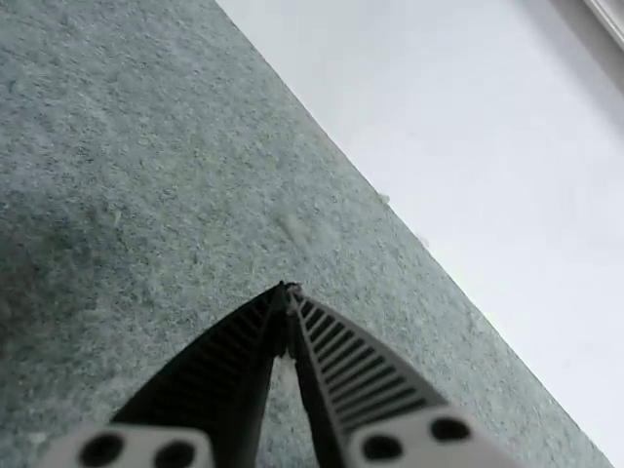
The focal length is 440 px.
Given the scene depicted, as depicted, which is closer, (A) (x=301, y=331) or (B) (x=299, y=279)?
(A) (x=301, y=331)

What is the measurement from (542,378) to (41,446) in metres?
0.487

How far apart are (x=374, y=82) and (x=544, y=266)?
0.246m

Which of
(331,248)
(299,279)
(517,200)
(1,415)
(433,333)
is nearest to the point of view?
(1,415)

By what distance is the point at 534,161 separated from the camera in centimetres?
40.2

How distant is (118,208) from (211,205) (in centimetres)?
6.3

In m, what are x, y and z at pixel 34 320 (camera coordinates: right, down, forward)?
(-0.112, 0.034, 0.180)

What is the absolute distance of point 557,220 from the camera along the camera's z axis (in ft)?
1.363

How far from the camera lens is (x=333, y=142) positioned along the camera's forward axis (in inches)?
18.12

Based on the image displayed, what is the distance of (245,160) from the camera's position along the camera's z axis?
1.112 ft

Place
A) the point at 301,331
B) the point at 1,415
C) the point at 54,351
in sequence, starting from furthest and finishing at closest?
the point at 54,351
the point at 1,415
the point at 301,331

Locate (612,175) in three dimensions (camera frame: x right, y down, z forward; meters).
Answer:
(0.263, -0.053, 0.384)

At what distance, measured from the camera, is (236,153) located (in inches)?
13.23

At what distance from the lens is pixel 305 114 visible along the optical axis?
451 millimetres

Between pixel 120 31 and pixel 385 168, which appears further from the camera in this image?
pixel 385 168

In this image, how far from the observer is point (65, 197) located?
22.0 centimetres

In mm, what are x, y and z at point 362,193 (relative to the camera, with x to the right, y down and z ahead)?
(52, -42, 438)

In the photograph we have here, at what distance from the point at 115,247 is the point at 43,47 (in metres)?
0.142

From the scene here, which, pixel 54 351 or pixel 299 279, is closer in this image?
pixel 54 351

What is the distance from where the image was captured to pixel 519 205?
0.423 meters

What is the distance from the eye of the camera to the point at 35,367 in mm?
171

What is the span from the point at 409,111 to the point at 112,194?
293 mm
